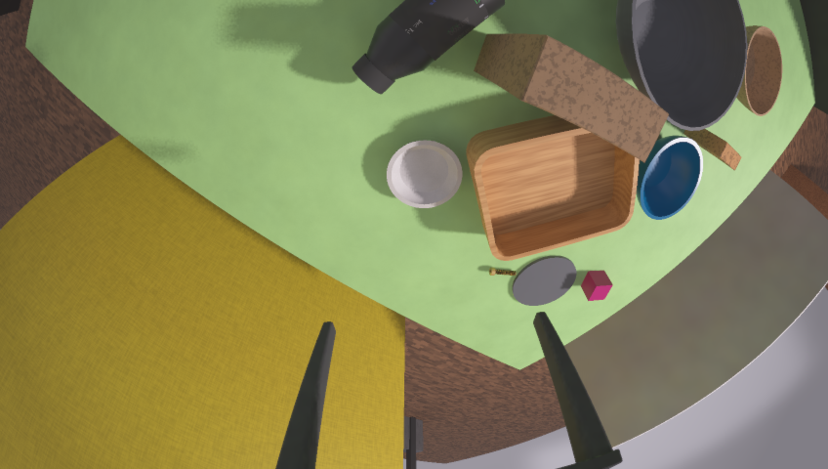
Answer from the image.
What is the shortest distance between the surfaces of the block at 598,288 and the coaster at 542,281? 17 mm
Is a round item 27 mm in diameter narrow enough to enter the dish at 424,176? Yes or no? yes
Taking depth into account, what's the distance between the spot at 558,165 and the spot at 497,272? 136 mm
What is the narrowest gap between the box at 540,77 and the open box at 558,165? 5 mm
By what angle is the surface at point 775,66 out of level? 81 deg
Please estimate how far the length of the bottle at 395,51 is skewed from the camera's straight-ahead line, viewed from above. 47 deg
